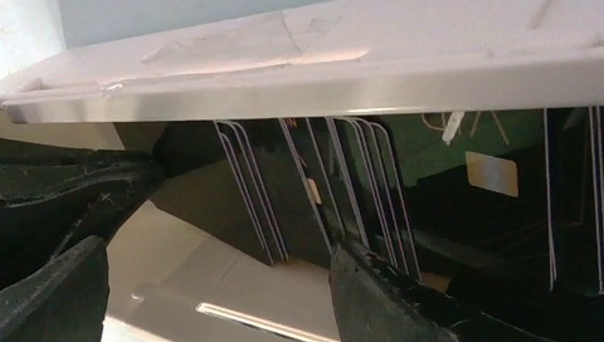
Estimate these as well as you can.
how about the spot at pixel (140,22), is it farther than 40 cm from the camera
no

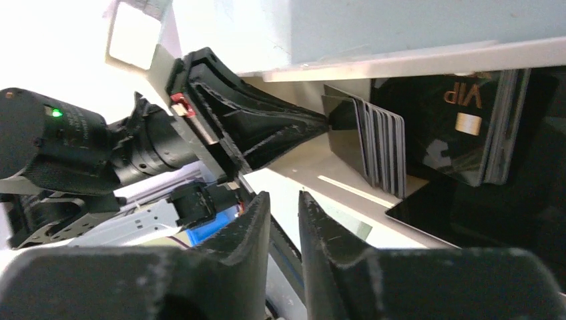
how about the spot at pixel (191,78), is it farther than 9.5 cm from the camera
yes

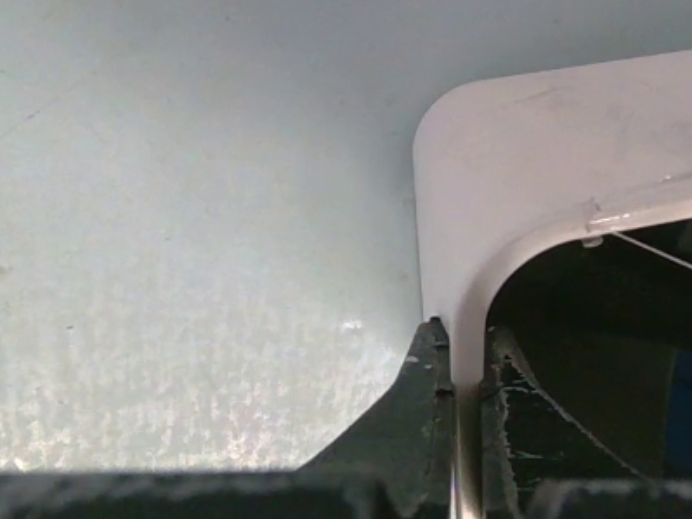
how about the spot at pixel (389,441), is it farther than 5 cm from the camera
yes

